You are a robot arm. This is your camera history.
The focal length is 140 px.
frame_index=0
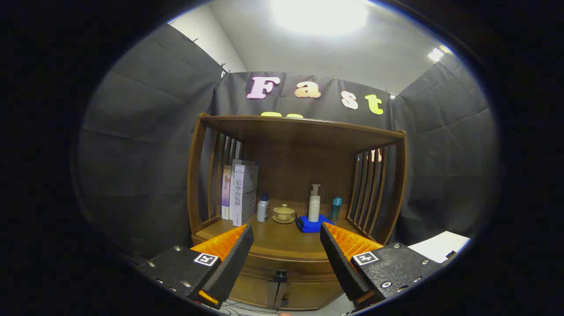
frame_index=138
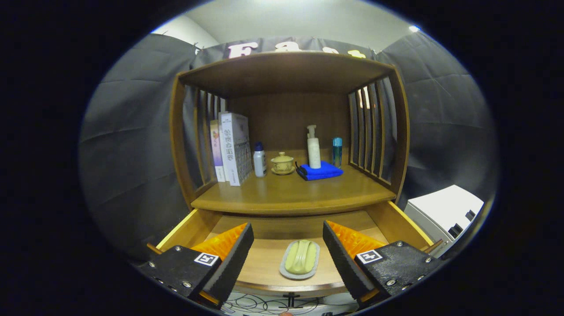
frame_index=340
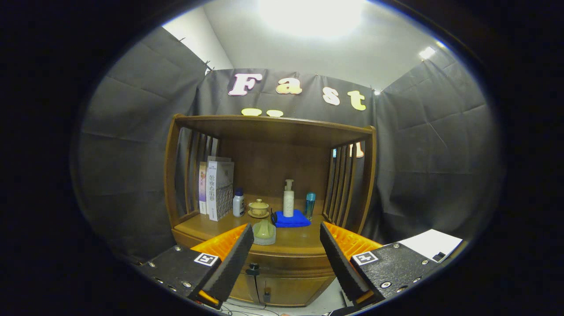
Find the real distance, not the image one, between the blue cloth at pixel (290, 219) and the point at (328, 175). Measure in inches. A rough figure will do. 11 in
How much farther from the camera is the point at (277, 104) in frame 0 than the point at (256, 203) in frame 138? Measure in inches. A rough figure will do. 32 in
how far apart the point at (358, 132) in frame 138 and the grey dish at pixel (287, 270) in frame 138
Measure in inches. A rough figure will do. 21 in
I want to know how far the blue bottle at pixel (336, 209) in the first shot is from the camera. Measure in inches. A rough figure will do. 20 in
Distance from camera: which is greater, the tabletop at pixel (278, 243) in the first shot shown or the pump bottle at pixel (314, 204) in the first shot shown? the pump bottle
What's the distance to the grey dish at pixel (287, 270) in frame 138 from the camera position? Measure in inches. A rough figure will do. 8 in
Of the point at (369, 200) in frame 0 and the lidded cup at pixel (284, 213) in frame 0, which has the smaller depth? the point at (369, 200) in frame 0
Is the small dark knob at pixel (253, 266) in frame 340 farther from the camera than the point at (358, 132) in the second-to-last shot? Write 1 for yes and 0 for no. 0
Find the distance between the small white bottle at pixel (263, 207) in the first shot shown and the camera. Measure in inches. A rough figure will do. 20 in
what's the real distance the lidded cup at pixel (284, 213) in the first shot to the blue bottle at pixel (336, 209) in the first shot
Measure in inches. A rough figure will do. 8 in
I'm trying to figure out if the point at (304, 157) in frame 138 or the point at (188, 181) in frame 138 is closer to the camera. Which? the point at (188, 181) in frame 138
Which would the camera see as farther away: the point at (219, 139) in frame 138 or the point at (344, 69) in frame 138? the point at (219, 139) in frame 138
